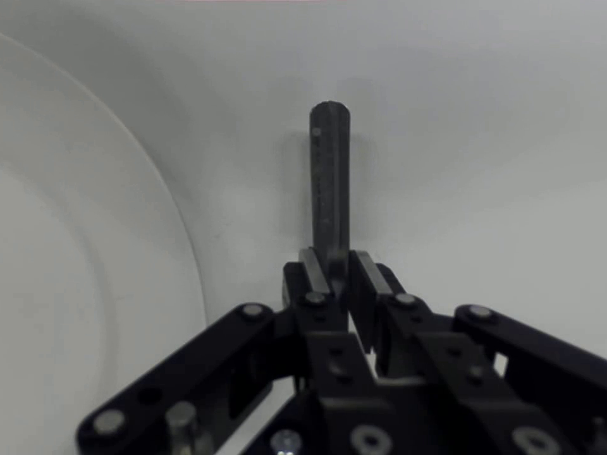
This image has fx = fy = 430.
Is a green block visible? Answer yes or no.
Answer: No
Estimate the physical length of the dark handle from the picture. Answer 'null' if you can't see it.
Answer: About 6.5 centimetres
